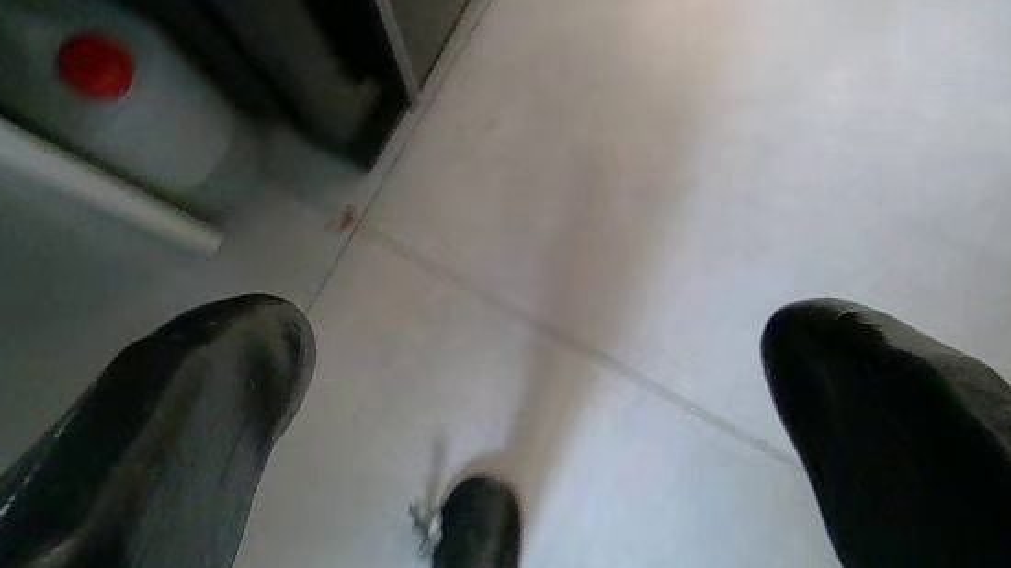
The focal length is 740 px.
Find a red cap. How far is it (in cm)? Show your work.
Pixel: (87, 68)
Edges: (77, 91), (115, 39)
Size in the image = √((115 − 77)² + (91 − 39)²) = 64 px
Real size ≈ 4.4 cm
Distance = focal length × real size / size in the image = 740 × 4.4 / 64 = 50.9 cm
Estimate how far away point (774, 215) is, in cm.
65.0
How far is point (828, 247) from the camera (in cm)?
64.2
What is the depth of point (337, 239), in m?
0.69
